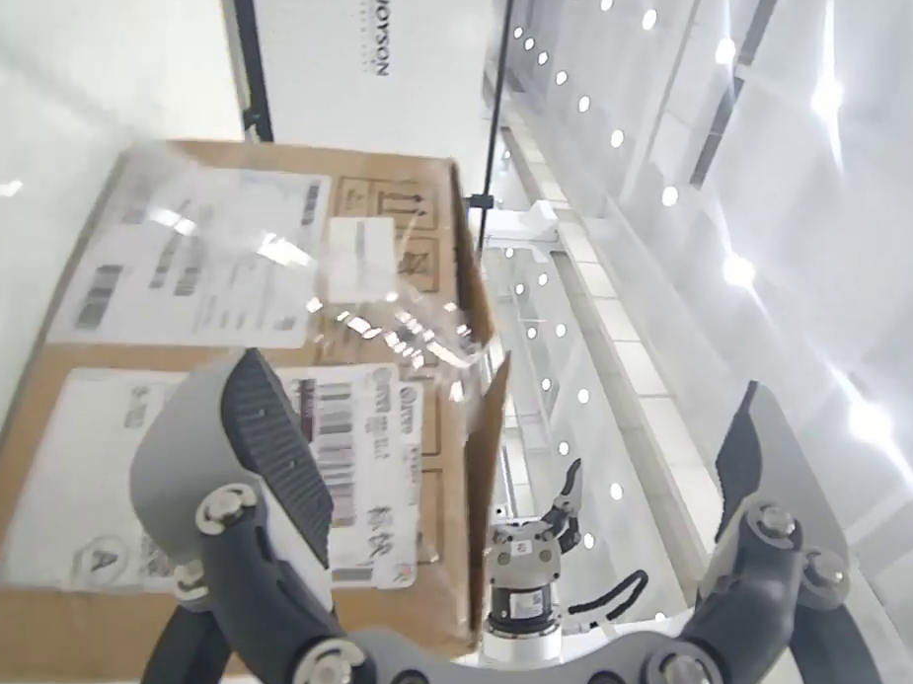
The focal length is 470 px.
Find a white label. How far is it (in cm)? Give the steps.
Pixel: (363, 244)
Edge pixels: (328, 260), (396, 260)
Apparent span = 396 - 328 = 68 px
Physical span: about 3.0 cm
Depth = focal length * physical span / apparent span = 470 * 3.0 / 68 = 20.7 cm
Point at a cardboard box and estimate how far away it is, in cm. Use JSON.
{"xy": [26, 624], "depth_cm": 12.8}
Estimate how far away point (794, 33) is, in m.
4.194
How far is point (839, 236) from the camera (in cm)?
408.8
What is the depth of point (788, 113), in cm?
440.3
